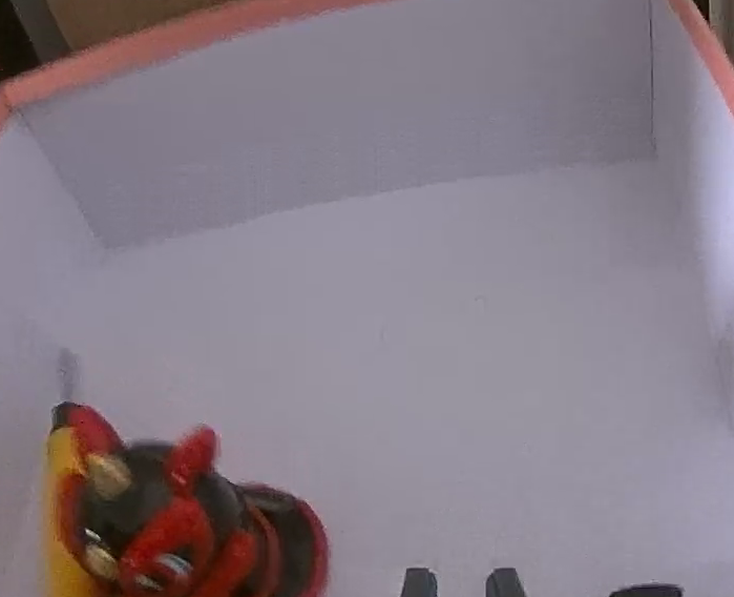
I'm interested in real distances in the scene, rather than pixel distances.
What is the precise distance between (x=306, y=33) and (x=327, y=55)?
1.4 centimetres

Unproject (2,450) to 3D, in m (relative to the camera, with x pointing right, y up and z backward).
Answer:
(-0.154, -0.058, -0.298)

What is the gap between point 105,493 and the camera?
0.194m

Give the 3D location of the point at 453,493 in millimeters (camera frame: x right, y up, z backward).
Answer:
(30, -68, -266)

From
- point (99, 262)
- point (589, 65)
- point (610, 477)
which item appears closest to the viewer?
point (610, 477)

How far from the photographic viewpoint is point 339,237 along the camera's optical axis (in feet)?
1.186

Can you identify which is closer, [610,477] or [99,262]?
[610,477]

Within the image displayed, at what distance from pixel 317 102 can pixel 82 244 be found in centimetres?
14.0

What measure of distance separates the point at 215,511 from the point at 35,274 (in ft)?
0.631

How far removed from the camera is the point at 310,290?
0.347 metres

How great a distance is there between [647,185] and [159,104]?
0.725 feet

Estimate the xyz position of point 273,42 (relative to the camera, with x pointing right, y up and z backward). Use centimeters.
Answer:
(-4.1, 10.9, -31.8)

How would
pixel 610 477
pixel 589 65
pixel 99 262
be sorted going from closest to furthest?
pixel 610 477 → pixel 589 65 → pixel 99 262

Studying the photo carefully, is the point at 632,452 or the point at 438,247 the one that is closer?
the point at 632,452

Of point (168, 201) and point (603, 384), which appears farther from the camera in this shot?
point (168, 201)

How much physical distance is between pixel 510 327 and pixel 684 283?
73 mm

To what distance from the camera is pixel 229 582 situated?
0.200 meters

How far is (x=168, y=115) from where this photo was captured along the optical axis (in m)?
0.343

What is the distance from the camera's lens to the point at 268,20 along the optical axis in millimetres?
313

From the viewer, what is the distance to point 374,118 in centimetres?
34.3

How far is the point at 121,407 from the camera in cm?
33.4

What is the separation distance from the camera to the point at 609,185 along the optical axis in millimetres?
337

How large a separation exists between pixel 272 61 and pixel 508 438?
186mm
